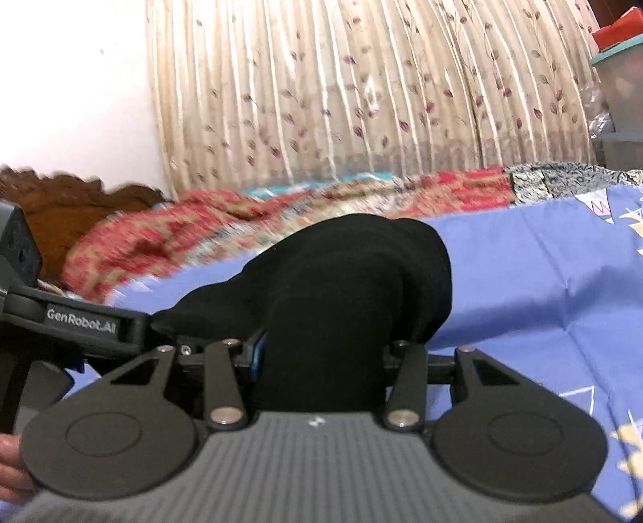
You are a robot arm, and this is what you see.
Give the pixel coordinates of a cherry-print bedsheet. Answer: I don't see the cherry-print bedsheet anywhere in the frame.
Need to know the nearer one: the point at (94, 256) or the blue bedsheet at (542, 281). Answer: the blue bedsheet at (542, 281)
